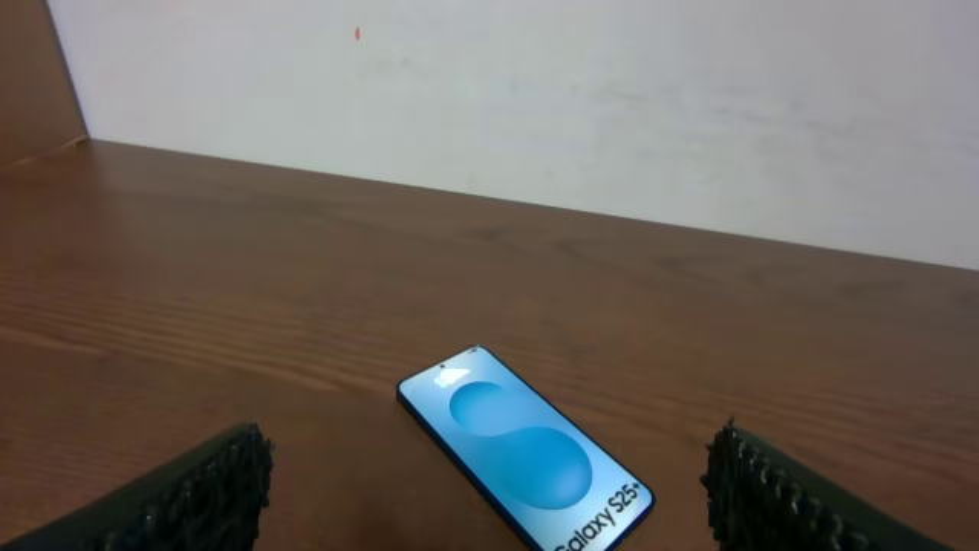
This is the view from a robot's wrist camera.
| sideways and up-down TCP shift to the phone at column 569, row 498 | 4.1 cm to the right / 15.1 cm down |
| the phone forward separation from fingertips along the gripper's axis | 11.5 cm |
